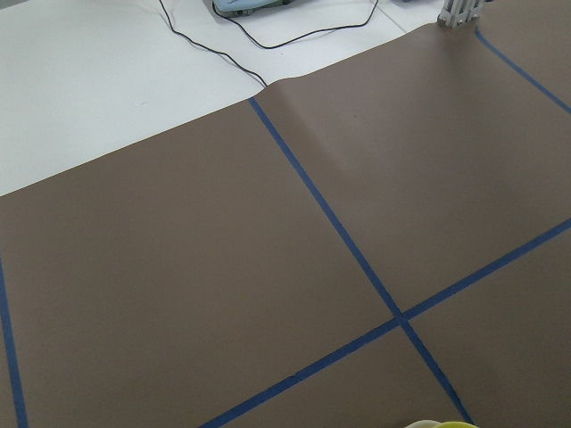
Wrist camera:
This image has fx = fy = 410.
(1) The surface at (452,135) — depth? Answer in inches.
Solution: 23.2
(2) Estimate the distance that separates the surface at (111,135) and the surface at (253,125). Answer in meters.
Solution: 0.305
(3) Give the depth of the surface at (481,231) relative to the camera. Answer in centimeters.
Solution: 51.0
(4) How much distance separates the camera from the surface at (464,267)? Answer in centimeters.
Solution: 48.7
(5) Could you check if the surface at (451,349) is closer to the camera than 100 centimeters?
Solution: Yes.
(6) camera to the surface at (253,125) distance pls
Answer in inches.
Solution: 24.3
